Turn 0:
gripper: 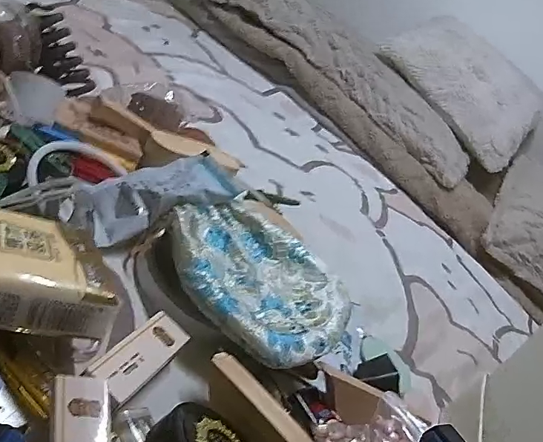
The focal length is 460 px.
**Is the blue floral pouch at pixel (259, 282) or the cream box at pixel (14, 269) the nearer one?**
the cream box

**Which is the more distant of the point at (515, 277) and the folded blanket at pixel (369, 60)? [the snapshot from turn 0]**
the folded blanket at pixel (369, 60)

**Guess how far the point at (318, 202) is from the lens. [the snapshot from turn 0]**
500 mm

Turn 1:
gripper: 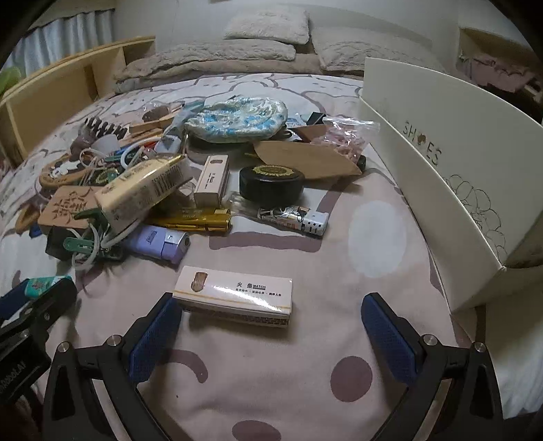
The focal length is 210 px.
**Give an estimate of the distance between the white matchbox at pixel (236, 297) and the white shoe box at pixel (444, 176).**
153 mm

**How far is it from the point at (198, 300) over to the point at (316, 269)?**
68 mm

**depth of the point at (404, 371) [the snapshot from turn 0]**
317 mm

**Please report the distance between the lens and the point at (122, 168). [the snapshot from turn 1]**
200 mm

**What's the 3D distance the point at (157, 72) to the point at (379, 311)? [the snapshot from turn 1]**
1030 mm

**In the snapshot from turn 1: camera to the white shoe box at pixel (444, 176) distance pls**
111 mm

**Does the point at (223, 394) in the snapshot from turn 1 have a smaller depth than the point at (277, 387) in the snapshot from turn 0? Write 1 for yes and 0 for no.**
1

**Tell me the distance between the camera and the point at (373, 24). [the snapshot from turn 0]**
1237 mm

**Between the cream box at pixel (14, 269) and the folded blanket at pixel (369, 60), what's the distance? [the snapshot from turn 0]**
934 mm

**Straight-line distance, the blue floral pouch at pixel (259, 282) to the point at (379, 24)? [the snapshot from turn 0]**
1213 mm

